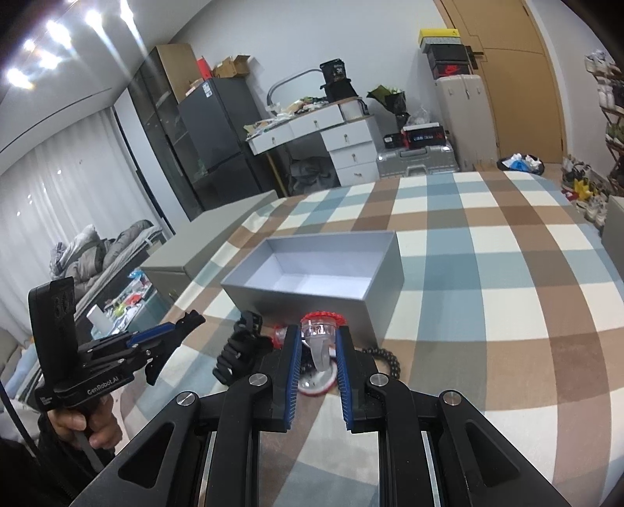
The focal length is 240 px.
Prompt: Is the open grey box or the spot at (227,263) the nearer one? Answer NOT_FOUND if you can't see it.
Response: open grey box

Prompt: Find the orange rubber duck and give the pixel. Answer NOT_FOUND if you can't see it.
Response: NOT_FOUND

